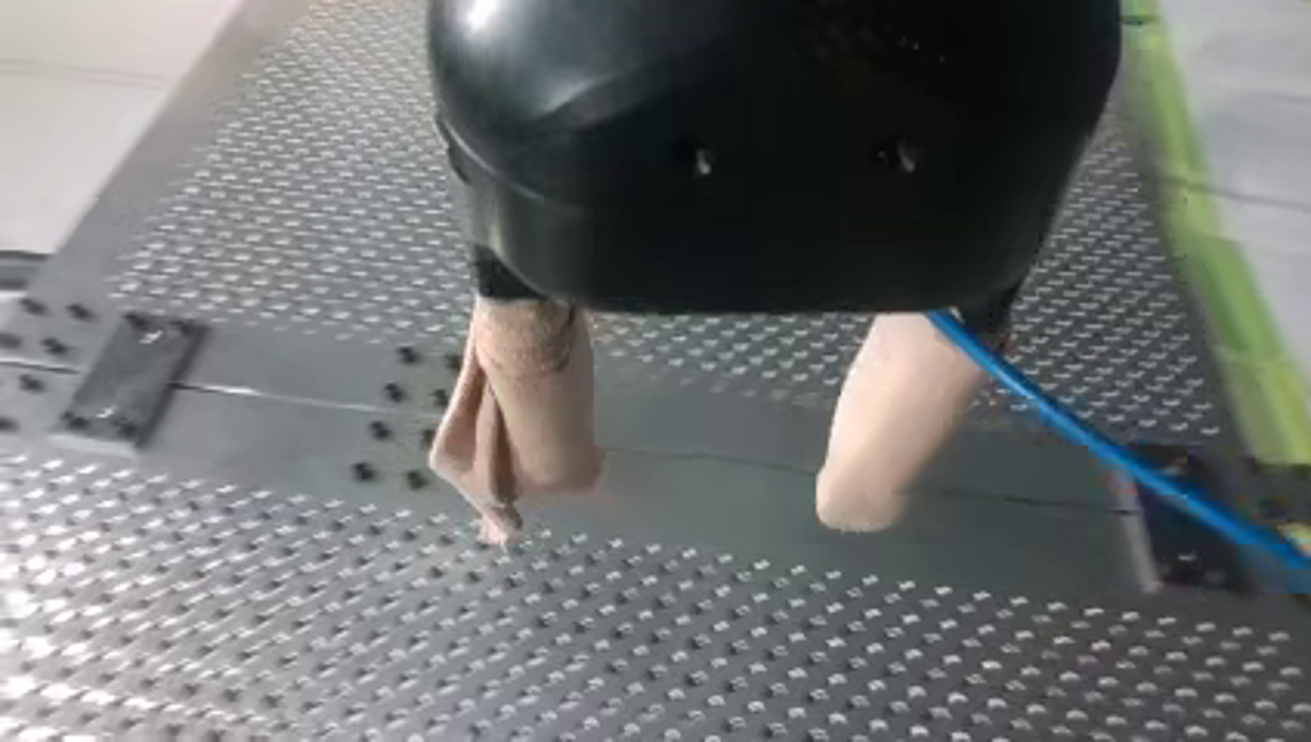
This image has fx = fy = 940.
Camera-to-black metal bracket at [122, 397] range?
556 mm

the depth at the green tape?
620 mm

